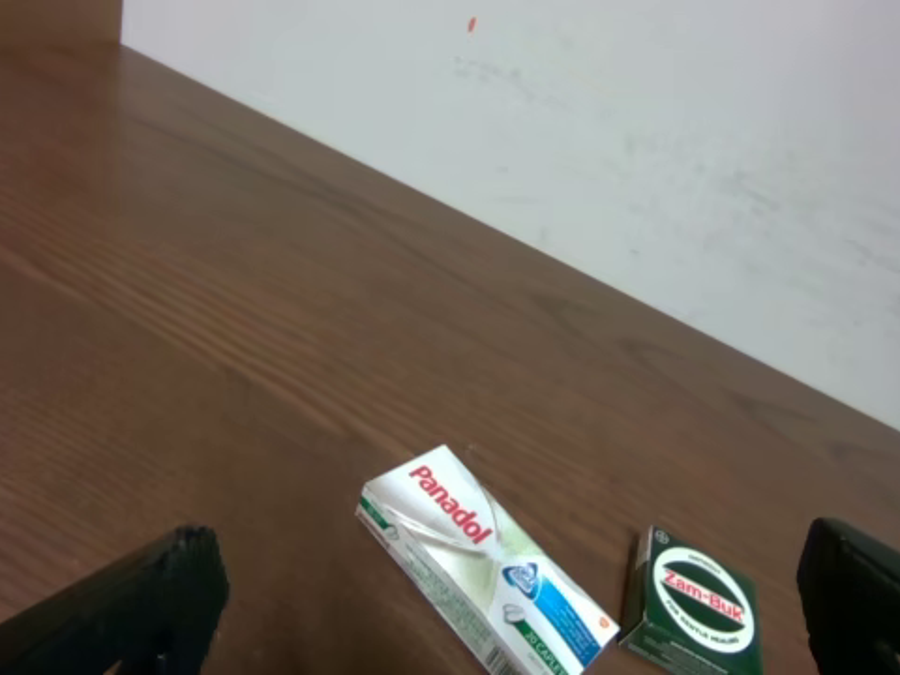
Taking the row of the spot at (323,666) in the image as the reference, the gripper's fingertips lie above it.
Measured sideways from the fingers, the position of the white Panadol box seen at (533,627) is 1.5 centimeters right.
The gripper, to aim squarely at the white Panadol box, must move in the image down.
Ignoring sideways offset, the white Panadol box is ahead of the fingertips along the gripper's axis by 9.8 centimeters.
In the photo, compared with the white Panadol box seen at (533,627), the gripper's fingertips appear higher.
